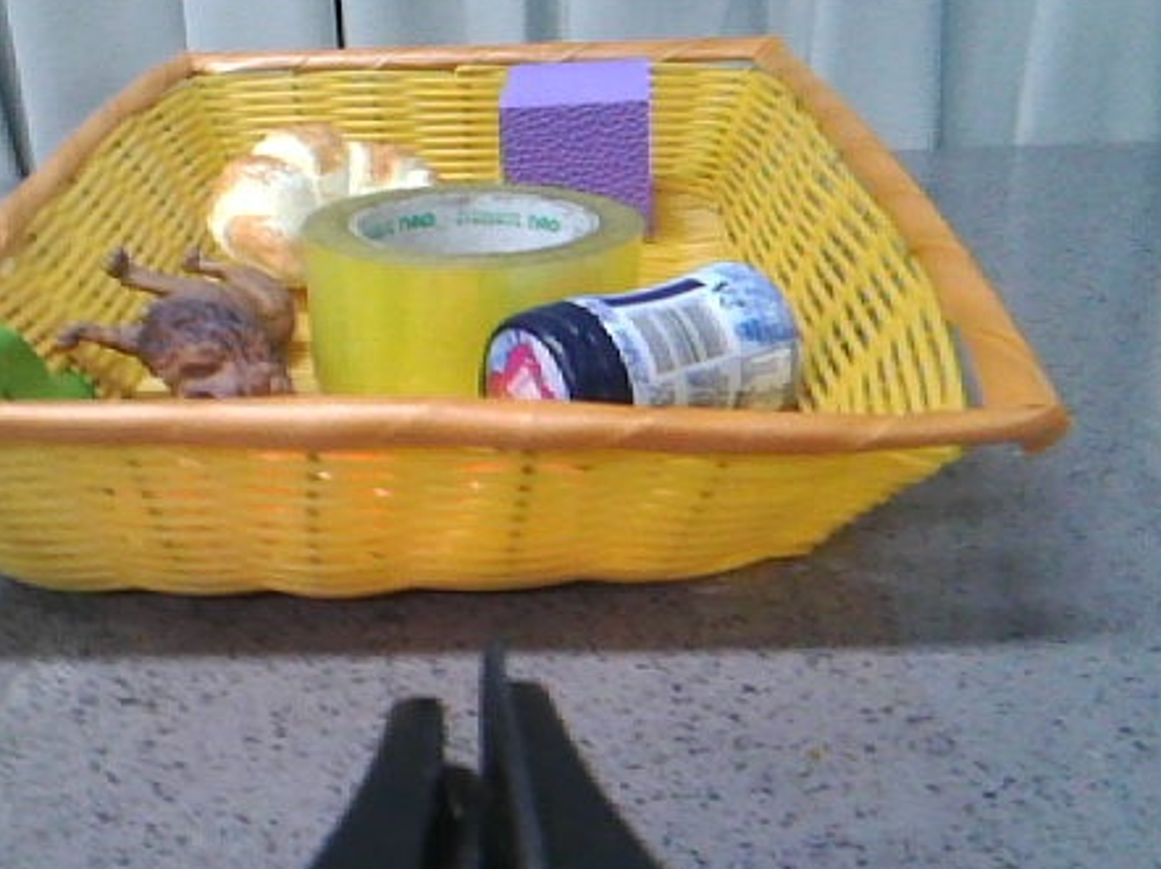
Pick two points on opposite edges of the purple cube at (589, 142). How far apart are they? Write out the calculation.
Physical span: about 5.8 cm
Edge pixels: (503, 144), (650, 141)
Span in the image = sqrt((650 - 503)^2 + (144 - 141)^2) = 147 px
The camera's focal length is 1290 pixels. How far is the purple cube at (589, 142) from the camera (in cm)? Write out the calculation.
Depth = focal length * physical span / span in the image = 1290 * 5.8 / 147 = 50.9 cm
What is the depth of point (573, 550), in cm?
29.1
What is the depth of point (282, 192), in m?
0.499
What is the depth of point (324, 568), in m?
0.293
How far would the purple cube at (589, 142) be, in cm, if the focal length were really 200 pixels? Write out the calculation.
Depth = focal length * physical span / span in the image = 200 * 5.8 / 147 = 7.9 cm
